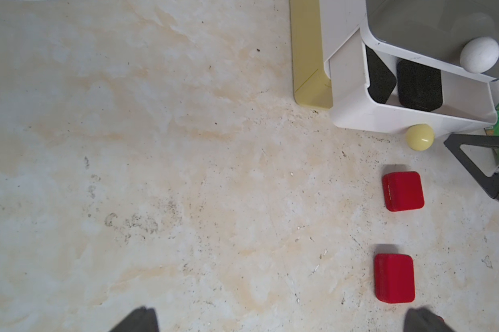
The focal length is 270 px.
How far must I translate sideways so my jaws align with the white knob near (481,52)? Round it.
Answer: About 7 in to the right.
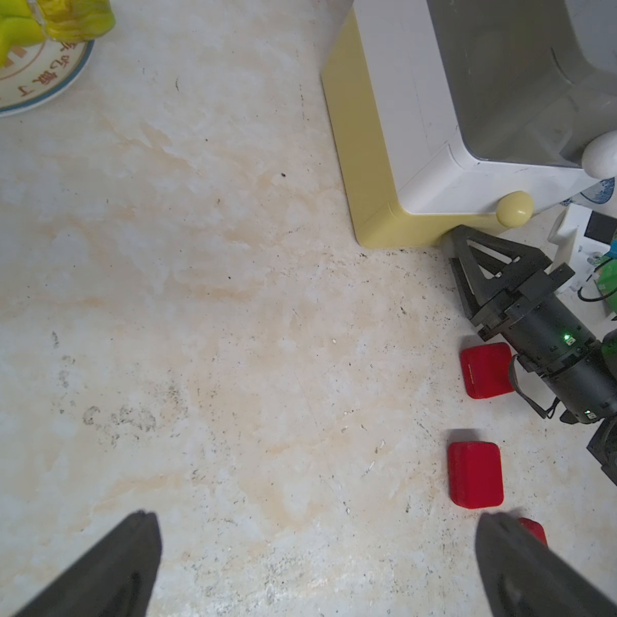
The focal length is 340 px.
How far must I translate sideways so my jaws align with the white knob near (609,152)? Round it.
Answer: About 8 in to the right.
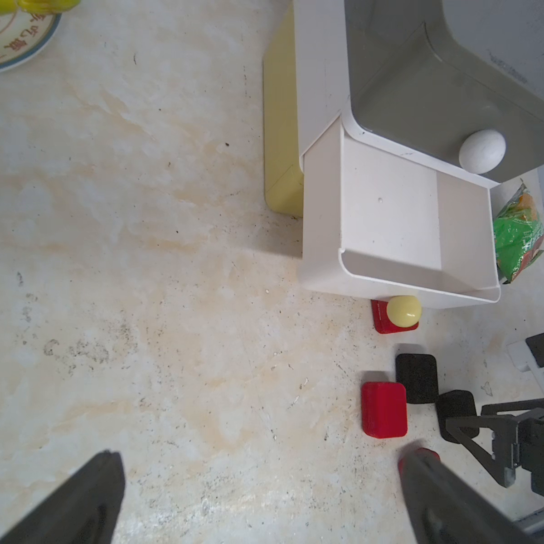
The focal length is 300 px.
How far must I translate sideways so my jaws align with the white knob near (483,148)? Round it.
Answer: About 7 in to the right.
